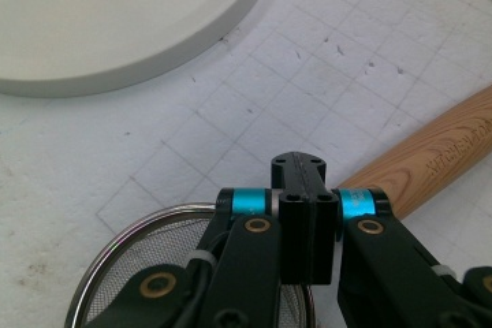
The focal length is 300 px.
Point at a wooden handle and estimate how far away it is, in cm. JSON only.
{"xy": [429, 159], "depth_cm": 10.9}
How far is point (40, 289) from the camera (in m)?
0.110
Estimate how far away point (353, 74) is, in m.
0.141
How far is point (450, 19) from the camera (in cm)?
15.2
